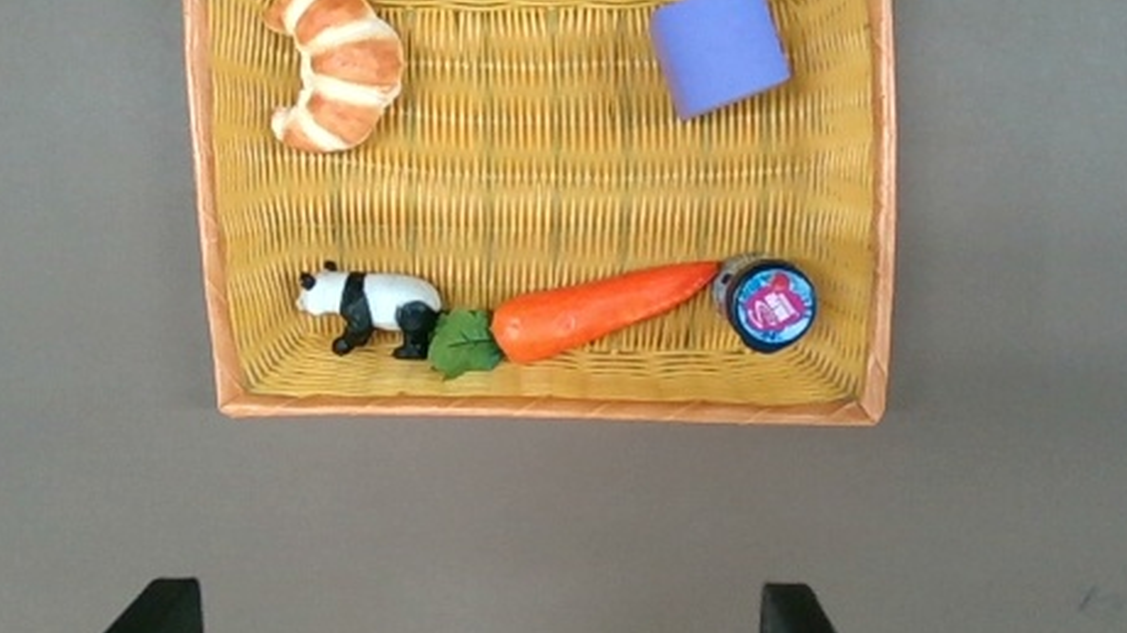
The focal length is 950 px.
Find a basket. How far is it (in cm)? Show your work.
Position in the image: (536, 162)
Endpoints: (196, 172), (893, 172)
Size in the image = 893 - 196 = 697 px
Real size ~ 39.4 cm
Depth = focal length * real size / size in the image = 950 * 39.4 / 697 = 53.7 cm
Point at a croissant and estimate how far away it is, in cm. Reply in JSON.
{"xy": [350, 50], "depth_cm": 53.7}
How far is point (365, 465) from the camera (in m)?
0.62
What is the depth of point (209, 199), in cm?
55.0
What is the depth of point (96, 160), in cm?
60.5
